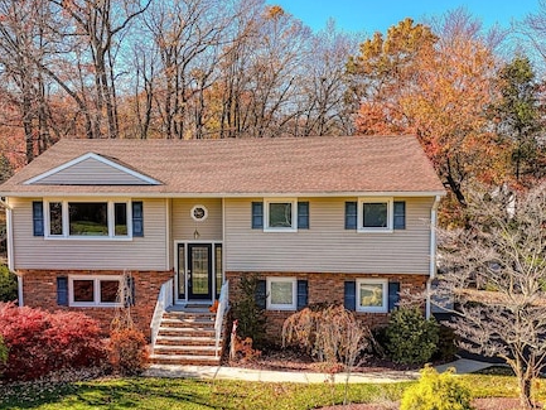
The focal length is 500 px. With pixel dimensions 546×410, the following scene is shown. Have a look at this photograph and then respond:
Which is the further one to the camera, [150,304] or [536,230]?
[150,304]

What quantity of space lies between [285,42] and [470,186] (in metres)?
16.2

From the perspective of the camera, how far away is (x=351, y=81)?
117 ft

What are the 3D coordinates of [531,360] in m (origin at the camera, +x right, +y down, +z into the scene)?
(5.44, 3.29, 10.69)

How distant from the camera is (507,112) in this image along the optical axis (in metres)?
24.9

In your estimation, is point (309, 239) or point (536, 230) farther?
point (309, 239)

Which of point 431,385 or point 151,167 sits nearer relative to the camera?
point 431,385

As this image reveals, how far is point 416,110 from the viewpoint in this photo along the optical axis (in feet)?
84.8

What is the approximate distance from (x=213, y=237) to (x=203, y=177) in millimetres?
2147

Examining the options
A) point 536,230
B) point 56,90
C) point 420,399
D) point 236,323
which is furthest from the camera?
point 56,90

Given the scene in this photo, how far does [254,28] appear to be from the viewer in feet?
110

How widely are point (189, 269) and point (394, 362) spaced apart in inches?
296

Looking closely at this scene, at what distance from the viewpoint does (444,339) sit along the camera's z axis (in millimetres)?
15736

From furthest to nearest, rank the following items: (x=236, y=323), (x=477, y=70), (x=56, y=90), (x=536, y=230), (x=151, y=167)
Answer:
(x=56, y=90) > (x=477, y=70) > (x=151, y=167) > (x=236, y=323) > (x=536, y=230)

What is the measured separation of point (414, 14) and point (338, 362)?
28105 millimetres

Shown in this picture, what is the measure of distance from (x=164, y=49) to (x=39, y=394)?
83.2 ft

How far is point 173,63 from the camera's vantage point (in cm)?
3209

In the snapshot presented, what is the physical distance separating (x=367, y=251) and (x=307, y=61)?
23.0m

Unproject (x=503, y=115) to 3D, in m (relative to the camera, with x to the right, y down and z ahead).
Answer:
(11.02, -4.25, 24.98)

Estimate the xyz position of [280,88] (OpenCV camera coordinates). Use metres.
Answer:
(0.48, -8.20, 36.04)

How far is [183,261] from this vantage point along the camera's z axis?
17.5 meters

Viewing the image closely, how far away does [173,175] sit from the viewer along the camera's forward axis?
17.4 meters

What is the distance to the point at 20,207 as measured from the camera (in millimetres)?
16588
